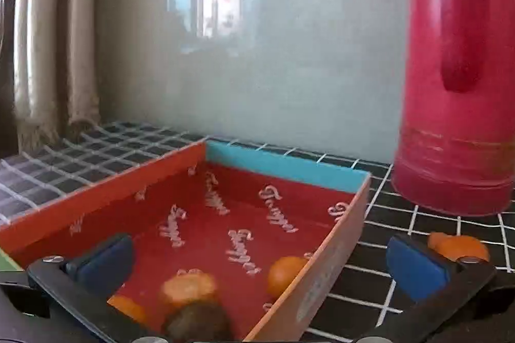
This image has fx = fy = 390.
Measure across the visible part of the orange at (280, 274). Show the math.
Real size ≈ 2.8 cm
Endpoints: (268, 290), (295, 256)
Size in the image = √((295 - 268)² + (290 - 256)²) = 43 px
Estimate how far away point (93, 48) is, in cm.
67.9
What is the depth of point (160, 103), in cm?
69.7
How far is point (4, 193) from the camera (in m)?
0.364
